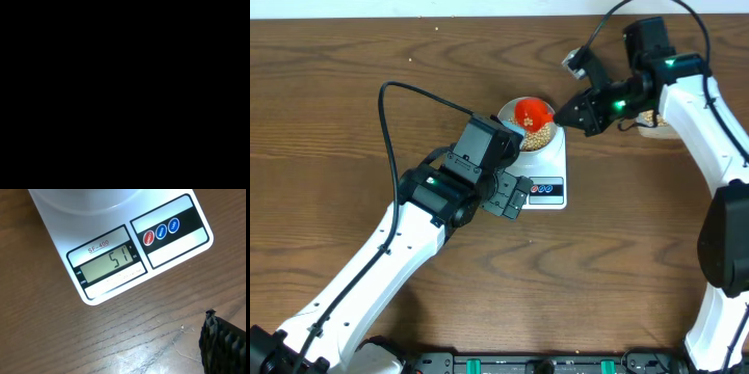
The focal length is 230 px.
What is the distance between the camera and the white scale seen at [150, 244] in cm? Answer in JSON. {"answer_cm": 23.2}
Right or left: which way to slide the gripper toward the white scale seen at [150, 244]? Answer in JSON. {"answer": "right"}
